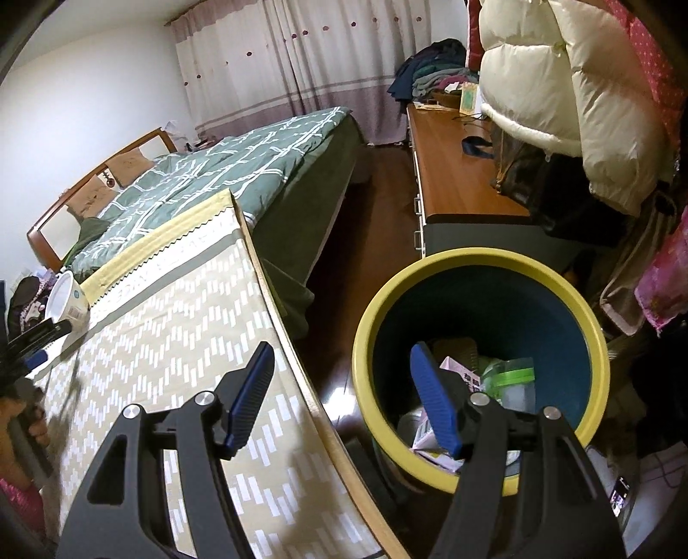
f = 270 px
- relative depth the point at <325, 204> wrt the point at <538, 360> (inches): 37
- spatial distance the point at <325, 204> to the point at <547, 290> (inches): 42
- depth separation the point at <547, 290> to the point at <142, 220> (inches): 31
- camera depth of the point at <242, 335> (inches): 7
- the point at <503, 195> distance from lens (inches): 21
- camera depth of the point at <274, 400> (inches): 5
